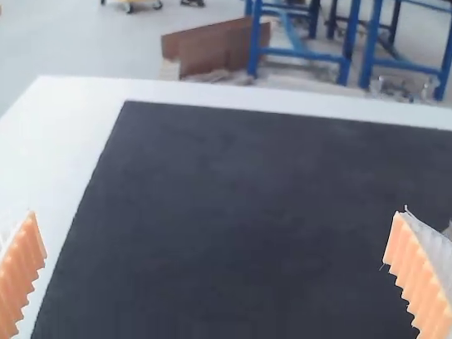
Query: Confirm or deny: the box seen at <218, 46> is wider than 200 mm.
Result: Yes.
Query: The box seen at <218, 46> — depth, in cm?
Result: Approx. 301 cm.
